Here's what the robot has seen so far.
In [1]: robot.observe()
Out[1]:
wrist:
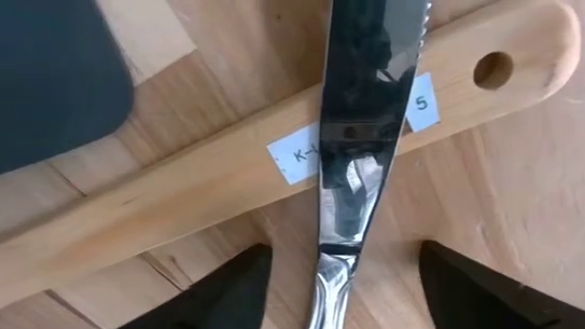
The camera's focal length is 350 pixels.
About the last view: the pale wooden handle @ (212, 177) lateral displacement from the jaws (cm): left: 3.6
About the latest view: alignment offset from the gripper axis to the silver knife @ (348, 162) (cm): left: 0.3 and up: 3.5
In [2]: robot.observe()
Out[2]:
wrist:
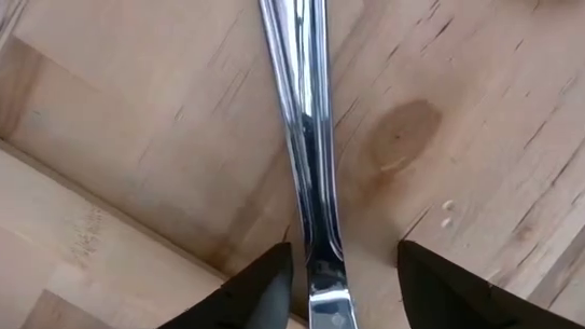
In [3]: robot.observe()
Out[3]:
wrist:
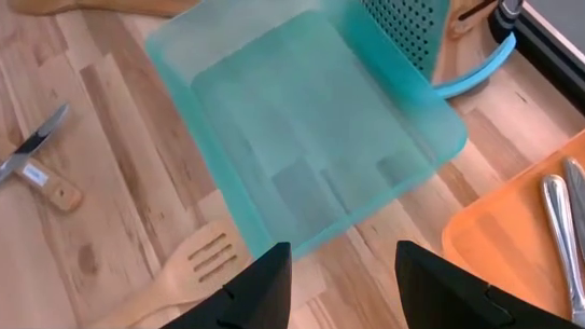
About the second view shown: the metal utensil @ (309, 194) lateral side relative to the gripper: left
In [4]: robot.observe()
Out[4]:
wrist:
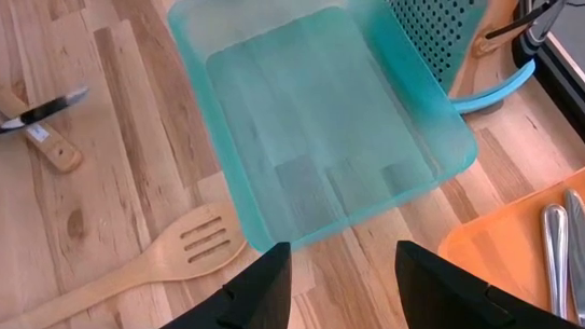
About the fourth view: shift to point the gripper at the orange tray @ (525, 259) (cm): right: 16.8 and down: 10.1
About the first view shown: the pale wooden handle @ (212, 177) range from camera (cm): 8.7
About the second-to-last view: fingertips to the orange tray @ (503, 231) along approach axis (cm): 17.3
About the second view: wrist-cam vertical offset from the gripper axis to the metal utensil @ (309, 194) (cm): up: 2.2
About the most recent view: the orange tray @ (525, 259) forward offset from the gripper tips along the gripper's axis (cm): 16.3
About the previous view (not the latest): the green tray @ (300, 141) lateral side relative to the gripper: left
